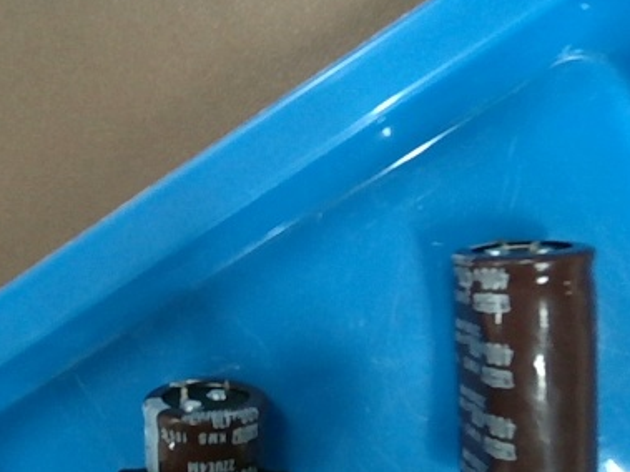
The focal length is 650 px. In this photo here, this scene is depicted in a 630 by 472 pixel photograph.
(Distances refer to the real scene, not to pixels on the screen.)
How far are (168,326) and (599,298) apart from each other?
10.7 centimetres

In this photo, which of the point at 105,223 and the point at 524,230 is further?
the point at 524,230

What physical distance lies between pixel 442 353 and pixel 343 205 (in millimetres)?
45

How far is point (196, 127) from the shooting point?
0.163 m

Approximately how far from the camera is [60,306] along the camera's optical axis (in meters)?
0.134

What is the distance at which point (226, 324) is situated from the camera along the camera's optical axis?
0.164m

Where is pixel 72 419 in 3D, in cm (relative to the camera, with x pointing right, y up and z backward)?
(-6.6, -5.0, -16.6)

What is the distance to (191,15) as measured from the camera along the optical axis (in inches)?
6.35

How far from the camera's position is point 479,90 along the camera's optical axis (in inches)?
5.98

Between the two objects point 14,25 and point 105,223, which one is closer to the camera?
point 105,223

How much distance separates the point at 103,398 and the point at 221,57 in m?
0.094

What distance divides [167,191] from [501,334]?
3.00 inches

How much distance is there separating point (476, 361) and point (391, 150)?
5.2 centimetres

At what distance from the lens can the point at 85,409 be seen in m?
0.165

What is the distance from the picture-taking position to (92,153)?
16.4 cm

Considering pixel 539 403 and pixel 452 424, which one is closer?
pixel 539 403

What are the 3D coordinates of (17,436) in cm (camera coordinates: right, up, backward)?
(-8.2, -5.5, -16.6)

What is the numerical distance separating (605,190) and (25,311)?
137 millimetres

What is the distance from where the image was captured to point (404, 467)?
0.553 feet

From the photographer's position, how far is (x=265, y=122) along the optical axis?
0.131 m

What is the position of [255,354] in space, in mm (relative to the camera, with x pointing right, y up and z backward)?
(-16, -31, -164)
